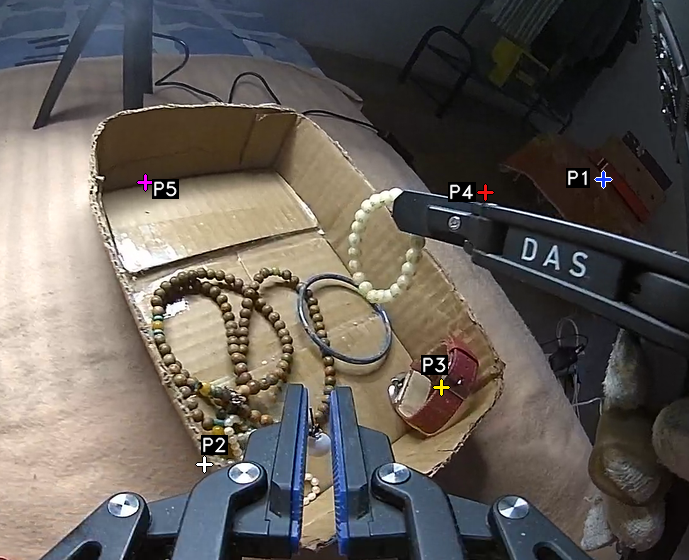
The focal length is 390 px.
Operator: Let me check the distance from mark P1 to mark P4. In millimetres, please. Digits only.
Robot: 639
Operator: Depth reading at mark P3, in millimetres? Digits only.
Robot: 193
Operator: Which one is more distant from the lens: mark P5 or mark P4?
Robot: mark P4
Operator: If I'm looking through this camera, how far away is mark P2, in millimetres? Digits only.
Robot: 170
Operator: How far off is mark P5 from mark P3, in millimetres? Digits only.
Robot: 239
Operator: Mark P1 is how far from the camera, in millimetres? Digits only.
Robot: 1393
